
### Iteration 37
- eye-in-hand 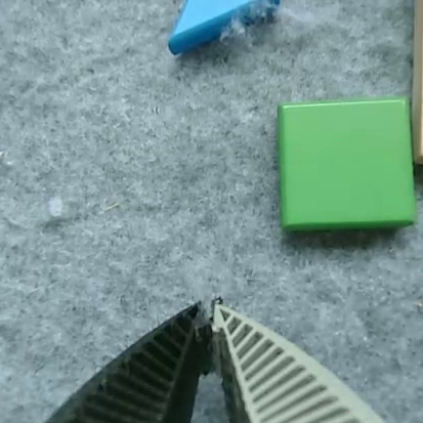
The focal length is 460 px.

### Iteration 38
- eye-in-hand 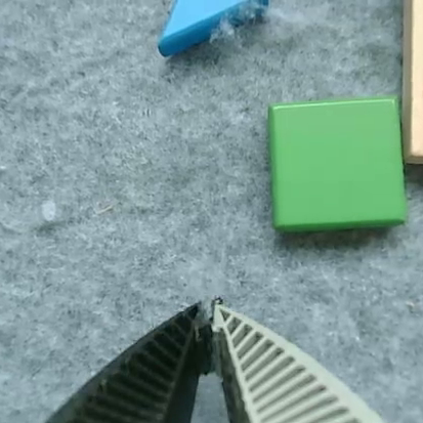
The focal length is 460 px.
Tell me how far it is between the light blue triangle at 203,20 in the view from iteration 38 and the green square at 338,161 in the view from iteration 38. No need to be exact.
Somewhere around 6 cm.
